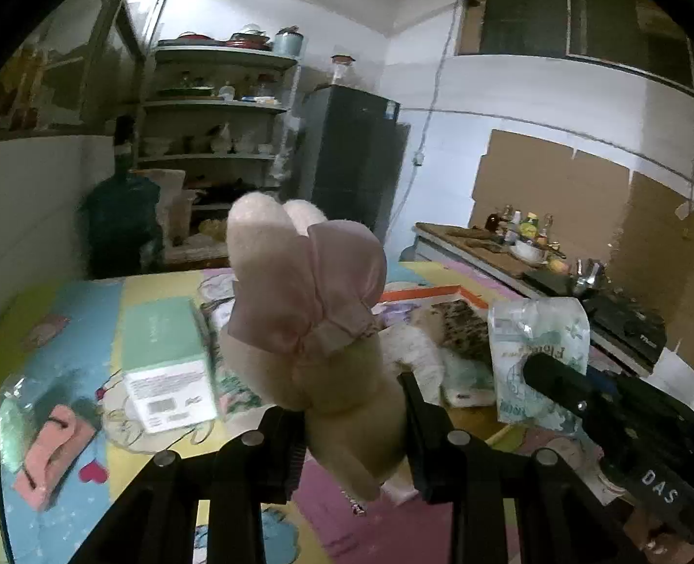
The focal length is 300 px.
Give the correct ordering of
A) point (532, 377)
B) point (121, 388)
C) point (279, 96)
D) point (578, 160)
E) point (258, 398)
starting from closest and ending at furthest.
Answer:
point (532, 377) < point (258, 398) < point (121, 388) < point (578, 160) < point (279, 96)

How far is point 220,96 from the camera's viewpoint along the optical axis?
165.6 cm

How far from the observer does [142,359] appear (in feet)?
0.525

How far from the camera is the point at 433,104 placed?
1.869 m

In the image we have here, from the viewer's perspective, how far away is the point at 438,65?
174.6 cm

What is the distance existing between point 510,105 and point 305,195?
58.26 inches

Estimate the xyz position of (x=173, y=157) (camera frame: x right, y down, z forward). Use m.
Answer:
(-1.086, -0.799, 1.536)

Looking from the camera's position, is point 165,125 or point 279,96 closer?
point 165,125

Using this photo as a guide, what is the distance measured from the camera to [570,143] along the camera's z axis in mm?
1110

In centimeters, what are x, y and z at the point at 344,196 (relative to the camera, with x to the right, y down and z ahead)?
(-2.1, -61.1, 207.5)

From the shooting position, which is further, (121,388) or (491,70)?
(491,70)

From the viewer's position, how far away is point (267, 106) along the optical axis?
170.0 centimetres

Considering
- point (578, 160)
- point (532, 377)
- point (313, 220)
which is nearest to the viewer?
point (313, 220)

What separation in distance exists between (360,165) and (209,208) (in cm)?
106.5

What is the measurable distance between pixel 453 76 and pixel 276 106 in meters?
1.253

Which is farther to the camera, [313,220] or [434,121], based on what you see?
[434,121]

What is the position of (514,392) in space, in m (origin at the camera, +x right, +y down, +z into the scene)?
(0.090, 0.058, 0.135)

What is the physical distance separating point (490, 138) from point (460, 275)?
4.598 ft

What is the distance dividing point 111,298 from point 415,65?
2568mm

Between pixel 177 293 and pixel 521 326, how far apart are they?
394mm

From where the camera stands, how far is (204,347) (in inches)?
7.33

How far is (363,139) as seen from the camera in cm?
190.8

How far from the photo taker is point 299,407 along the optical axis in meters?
0.081
